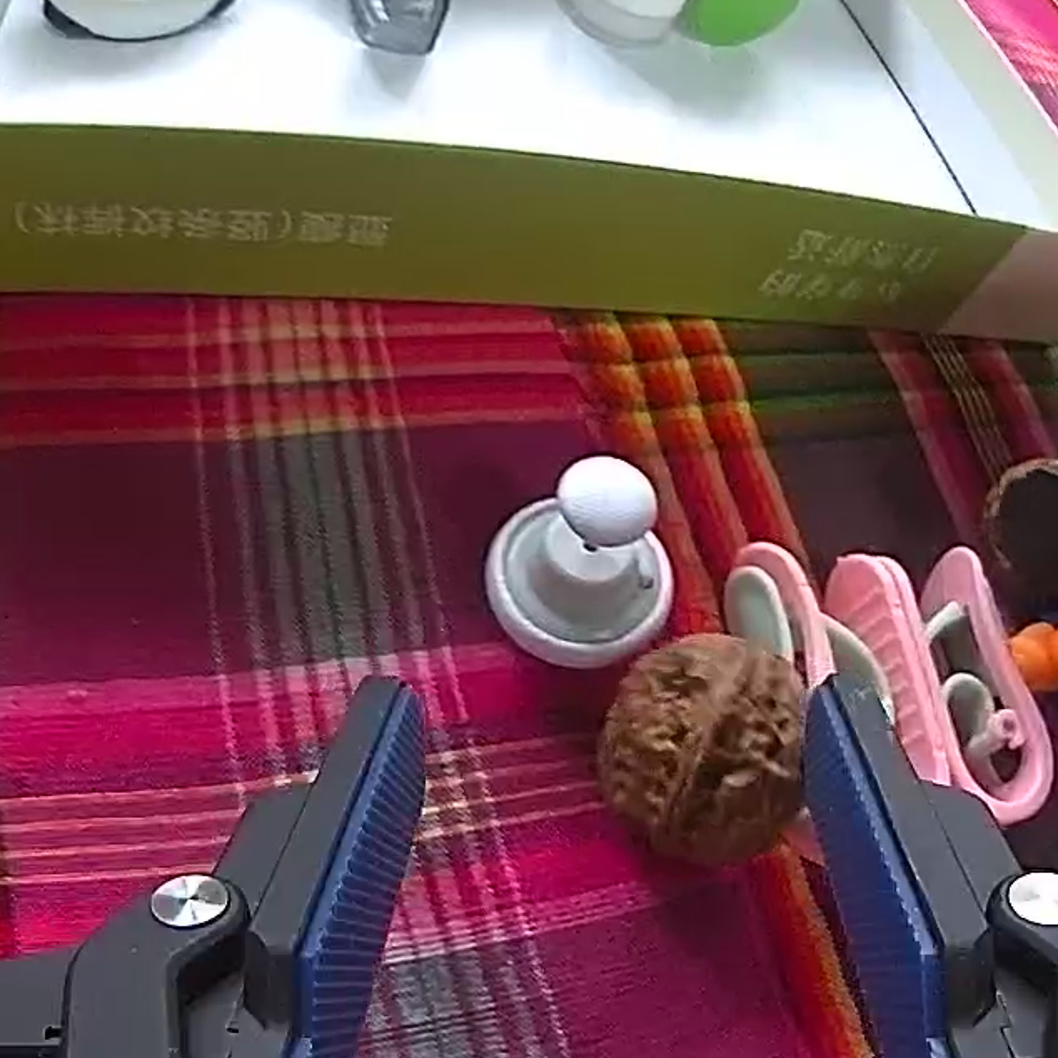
If this photo were printed across a two-page spread, which page would the green-sided box @ column 866, row 161 be on, left or right? Format: JSON -> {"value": "right"}
Would a gripper entering from the left border of the photo reach the green-sided box @ column 866, row 161 sooner than one entering from the right border? Format: JSON -> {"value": "no"}
